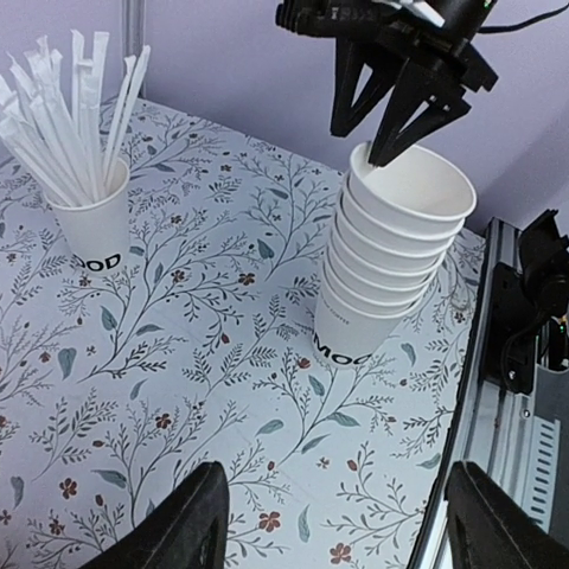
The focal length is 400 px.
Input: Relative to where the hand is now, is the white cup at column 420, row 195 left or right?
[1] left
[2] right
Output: 2
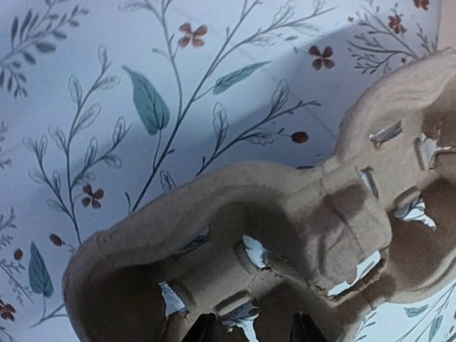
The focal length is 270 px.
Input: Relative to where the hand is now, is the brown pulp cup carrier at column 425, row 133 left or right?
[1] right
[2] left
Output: 1
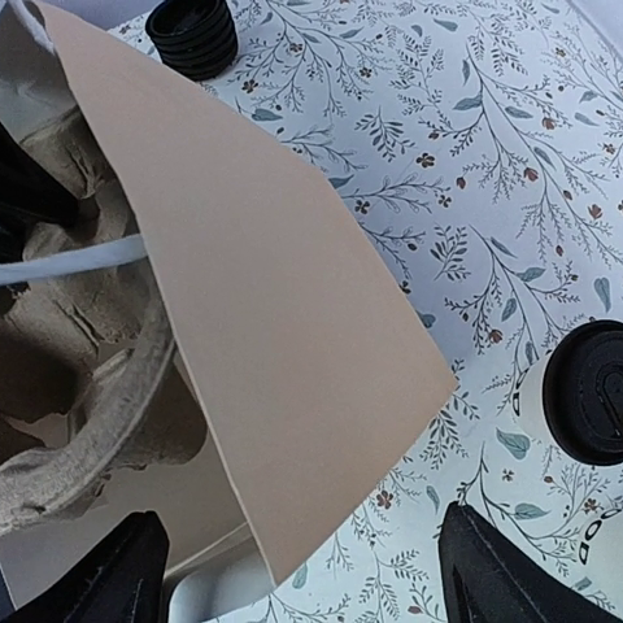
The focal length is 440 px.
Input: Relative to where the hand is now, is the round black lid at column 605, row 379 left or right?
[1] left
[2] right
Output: 2
